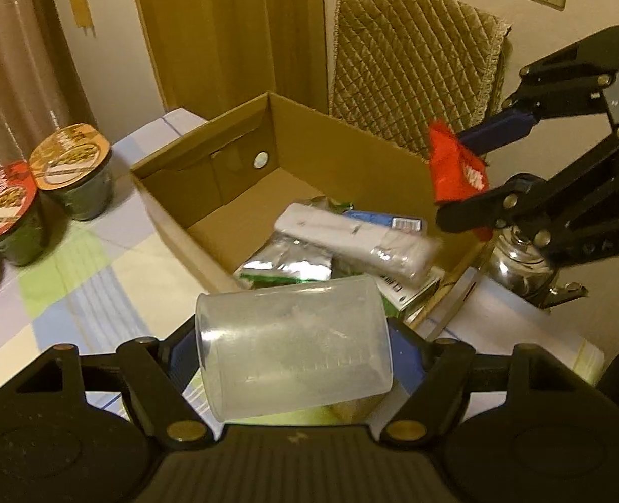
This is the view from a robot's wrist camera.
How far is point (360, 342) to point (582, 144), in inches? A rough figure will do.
About 30 inches.
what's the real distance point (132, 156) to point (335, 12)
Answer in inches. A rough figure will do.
About 22 inches.
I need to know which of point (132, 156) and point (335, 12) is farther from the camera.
Point (335, 12).
